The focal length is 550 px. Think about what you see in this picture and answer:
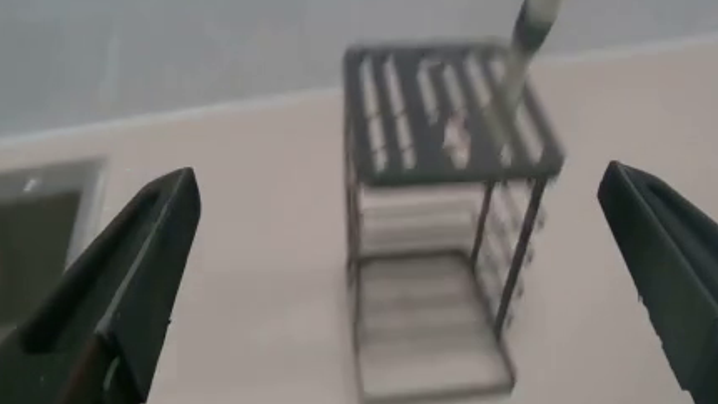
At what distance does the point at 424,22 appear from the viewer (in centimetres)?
76.0

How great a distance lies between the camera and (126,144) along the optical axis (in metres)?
0.60

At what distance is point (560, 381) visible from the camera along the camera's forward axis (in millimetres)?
366

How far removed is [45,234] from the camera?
58.1 cm

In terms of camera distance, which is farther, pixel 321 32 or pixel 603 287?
pixel 321 32

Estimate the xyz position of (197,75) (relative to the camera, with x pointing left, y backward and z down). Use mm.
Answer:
(208, -702, -162)

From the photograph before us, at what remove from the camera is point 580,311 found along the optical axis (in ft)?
1.32

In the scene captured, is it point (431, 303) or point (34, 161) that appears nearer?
point (431, 303)

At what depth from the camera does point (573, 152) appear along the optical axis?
1.857 ft

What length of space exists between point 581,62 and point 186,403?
2.134ft

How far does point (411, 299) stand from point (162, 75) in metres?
0.46

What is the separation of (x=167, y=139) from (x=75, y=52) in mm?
173

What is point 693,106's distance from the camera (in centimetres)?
65.4

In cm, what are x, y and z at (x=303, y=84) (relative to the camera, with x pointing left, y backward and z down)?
(7.1, -69.1, -14.8)

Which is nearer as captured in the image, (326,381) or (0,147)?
(326,381)

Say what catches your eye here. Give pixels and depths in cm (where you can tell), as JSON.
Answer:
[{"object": "rack", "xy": [441, 219], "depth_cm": 48.5}, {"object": "utensil handle", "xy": [540, 4]}]

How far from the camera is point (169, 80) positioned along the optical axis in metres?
0.69

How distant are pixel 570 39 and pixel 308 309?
643 millimetres
